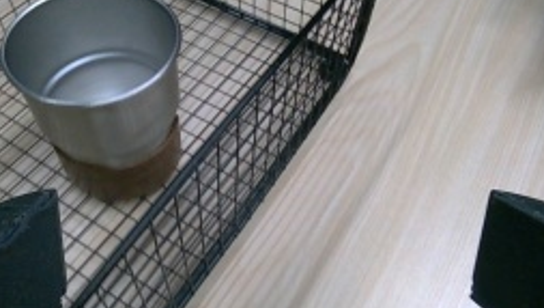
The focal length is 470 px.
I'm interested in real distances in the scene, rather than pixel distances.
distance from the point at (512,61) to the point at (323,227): 21 cm.
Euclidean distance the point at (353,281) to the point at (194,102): 15 cm.
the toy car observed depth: No toy car in view.
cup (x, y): (95,72)
